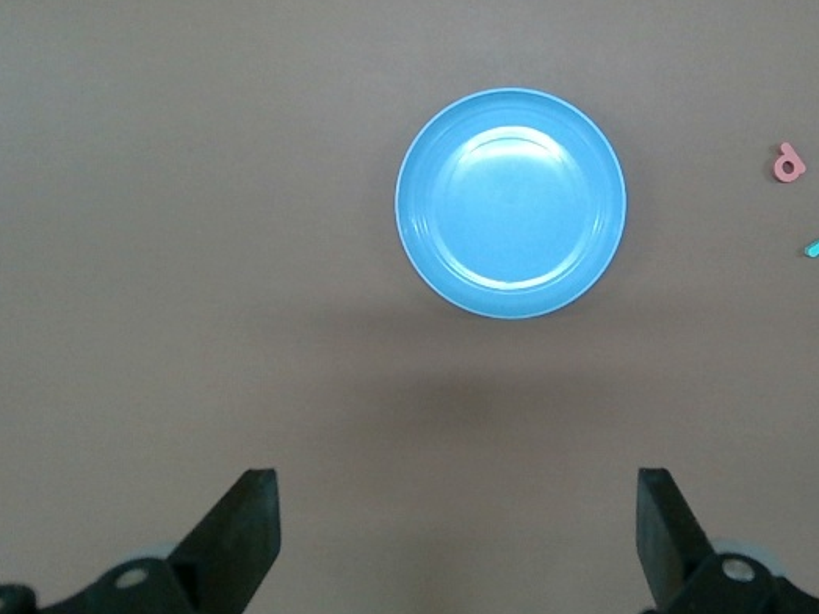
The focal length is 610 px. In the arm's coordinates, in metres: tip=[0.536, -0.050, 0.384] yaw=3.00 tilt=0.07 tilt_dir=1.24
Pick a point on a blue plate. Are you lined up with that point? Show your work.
Blue plate: at (512, 187)
Spot straight below the gripper: (492, 254)
Gap right in the picture ~ 0.019 m
Gap up in the picture ~ 0.059 m
Picture right, in the arm's axes = (cos(yaw), sin(yaw)) = (cos(3.00), sin(3.00)) = (-0.990, 0.141)
Picture up, in the arm's axes = (-sin(yaw), cos(yaw)) = (-0.141, -0.990)
Move = gap right * picture right + gap up * picture up = 0.019 * (-0.990, 0.141) + 0.059 * (-0.141, -0.990) = (-0.027, -0.056) m
Target = tip + move = (0.536, -0.050) + (-0.027, -0.056) = (0.509, -0.106) m
Distance to move = sqrt((-0.027)**2 + (-0.056)**2) = 0.062 m
Lined up (within 0.02 m)? 0.062 >= 0.02, so no
